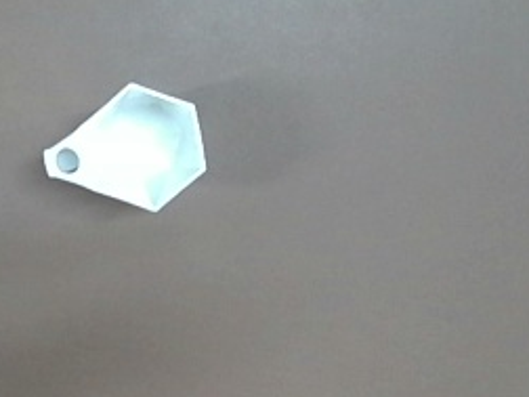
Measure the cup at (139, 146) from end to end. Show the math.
True size ≈ 9.4 cm
Endpoints: (80, 126), (205, 169)
Apparent size = √((205 - 80)² + (169 - 126)²) = 132 px
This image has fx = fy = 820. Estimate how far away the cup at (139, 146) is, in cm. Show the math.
Distance from the camera = focal length · true size / apparent size = 820 · 9.4 / 132 = 58.4 cm
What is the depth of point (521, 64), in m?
0.621
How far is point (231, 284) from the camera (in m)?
0.652
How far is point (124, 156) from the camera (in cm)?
58.7
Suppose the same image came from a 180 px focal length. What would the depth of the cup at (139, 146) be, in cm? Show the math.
Distance from the camera = focal length · true size / apparent size = 180 · 9.4 / 132 = 12.8 cm
